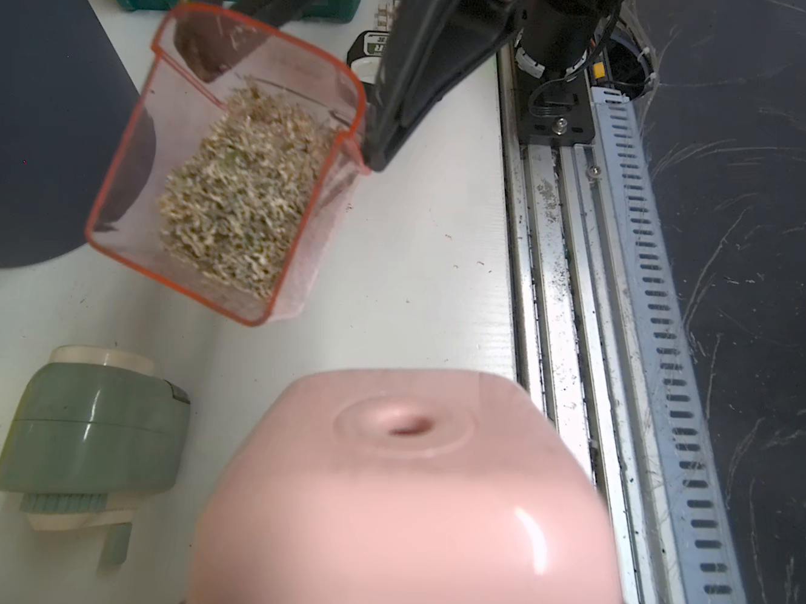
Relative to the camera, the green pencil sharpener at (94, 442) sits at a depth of 0.19 m.
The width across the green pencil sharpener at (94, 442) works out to 0.09 m.
